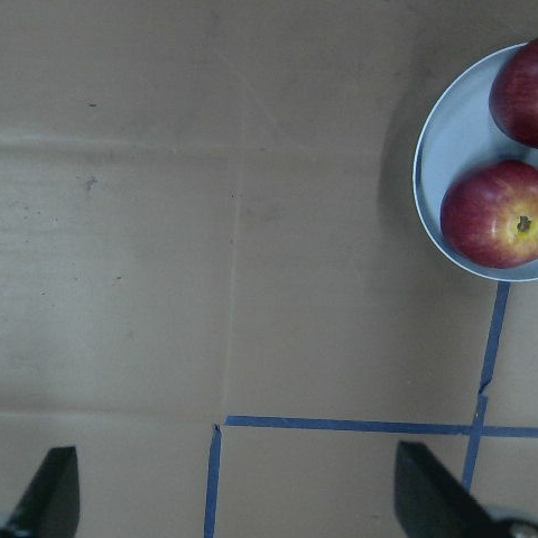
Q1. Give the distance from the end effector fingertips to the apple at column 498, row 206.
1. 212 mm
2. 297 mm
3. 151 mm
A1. 2. 297 mm

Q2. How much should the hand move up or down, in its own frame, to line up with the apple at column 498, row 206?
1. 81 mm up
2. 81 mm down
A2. 1. 81 mm up

